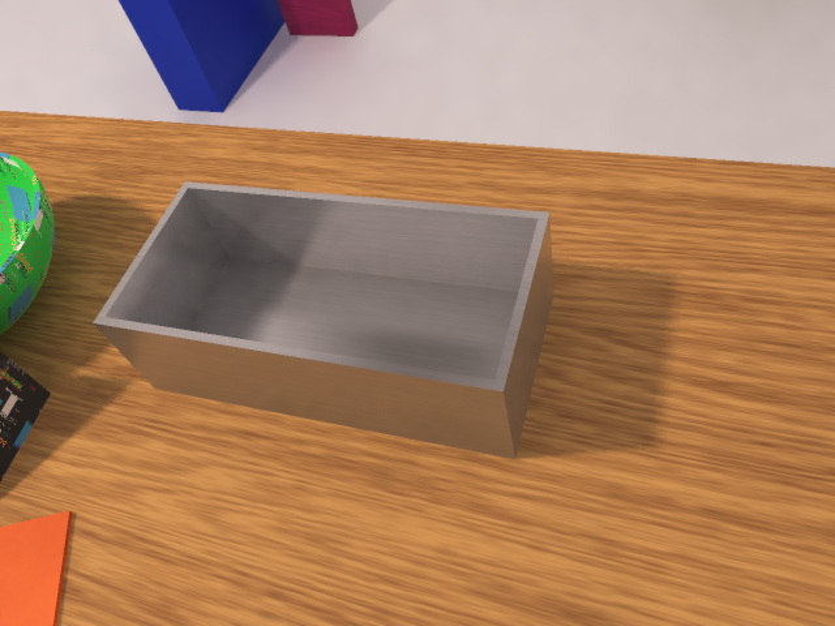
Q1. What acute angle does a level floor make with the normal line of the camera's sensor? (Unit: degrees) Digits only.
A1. 52

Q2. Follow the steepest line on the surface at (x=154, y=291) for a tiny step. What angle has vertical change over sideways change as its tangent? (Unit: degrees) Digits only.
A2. 90

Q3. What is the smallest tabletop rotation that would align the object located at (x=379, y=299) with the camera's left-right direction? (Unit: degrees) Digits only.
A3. 17

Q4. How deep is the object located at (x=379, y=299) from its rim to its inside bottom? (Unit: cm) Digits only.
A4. 7.9

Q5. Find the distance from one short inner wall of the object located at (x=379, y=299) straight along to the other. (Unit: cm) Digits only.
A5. 26.2

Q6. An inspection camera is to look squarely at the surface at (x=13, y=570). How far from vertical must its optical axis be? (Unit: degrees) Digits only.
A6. 0

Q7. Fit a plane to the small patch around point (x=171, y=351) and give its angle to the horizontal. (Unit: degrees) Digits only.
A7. 90

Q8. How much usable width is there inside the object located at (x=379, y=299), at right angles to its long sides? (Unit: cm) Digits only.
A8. 11.9

